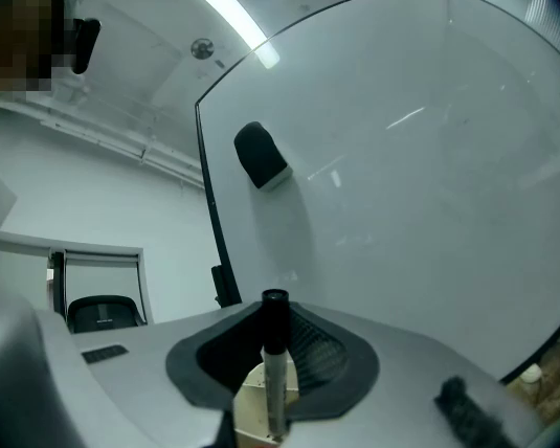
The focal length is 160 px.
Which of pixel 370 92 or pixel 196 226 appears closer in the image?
pixel 370 92

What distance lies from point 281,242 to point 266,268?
4.2cm

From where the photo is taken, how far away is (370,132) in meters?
0.163

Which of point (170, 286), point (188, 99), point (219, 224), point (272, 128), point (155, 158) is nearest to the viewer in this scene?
point (272, 128)

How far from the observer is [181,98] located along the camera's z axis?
1647 millimetres

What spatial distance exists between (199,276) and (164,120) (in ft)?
7.524

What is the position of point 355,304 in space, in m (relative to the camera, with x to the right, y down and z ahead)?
(0.080, 0.084, 0.148)

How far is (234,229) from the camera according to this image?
24.6 cm

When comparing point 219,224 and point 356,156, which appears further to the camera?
point 219,224

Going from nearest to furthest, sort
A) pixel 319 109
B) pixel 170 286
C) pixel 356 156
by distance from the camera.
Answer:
pixel 356 156, pixel 319 109, pixel 170 286

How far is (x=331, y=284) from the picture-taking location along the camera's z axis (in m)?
0.164

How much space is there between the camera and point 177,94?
5.143ft

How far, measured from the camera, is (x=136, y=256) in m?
1.269

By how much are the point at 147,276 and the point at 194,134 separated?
2.266 metres

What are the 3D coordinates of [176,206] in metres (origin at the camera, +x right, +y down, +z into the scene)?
(-1.383, -0.234, 1.875)

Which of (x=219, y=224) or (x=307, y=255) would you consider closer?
(x=307, y=255)

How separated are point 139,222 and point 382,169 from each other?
199.3 centimetres

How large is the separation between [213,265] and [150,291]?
86.9 cm

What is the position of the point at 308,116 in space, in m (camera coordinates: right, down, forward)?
(0.043, -0.160, 0.209)

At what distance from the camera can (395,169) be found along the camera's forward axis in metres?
0.146

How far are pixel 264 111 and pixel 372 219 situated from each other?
0.856 ft

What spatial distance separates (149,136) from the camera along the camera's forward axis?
131.1cm

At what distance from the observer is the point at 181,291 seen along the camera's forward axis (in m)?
1.406
